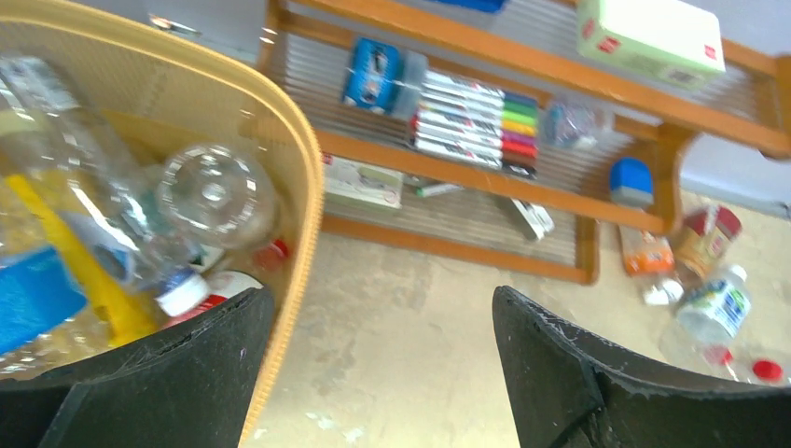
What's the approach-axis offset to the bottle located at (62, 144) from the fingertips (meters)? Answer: 0.114 m
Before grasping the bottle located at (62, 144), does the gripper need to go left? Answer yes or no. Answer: yes
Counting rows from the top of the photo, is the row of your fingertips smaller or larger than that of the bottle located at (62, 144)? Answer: larger
